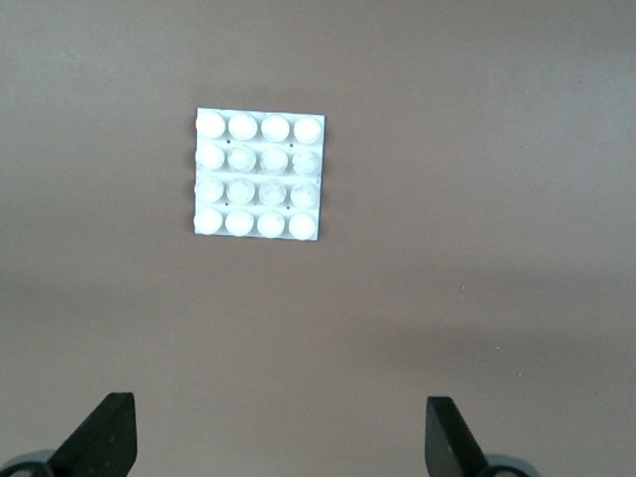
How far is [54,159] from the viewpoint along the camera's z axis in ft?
1.645

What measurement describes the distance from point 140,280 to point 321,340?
20.3 cm

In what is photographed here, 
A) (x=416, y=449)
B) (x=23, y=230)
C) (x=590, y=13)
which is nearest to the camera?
(x=590, y=13)

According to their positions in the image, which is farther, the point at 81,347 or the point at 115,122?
the point at 81,347

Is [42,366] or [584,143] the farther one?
[42,366]

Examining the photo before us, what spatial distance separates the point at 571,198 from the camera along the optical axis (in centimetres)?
51.0

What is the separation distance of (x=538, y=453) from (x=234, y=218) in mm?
426

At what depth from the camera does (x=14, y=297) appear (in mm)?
526

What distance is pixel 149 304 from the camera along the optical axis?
528mm

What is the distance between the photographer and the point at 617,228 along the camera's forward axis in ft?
1.689

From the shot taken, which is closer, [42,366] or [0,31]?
[0,31]

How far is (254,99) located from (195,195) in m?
0.115

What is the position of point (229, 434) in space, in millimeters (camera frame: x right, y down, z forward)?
(-98, 217, 553)

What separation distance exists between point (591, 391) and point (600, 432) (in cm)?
5.0

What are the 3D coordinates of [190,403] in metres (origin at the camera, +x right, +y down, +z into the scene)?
(-0.141, 0.181, 0.547)

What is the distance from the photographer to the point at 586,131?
49.8 cm

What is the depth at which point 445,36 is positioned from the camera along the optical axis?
0.482m

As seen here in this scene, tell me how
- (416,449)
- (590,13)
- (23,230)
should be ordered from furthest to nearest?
1. (416,449)
2. (23,230)
3. (590,13)

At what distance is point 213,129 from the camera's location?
487mm

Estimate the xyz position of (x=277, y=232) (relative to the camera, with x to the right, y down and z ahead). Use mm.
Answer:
(-42, -7, 511)

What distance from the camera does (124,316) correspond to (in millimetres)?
530

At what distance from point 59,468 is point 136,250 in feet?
1.389

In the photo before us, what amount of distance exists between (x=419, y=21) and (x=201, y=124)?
237 millimetres
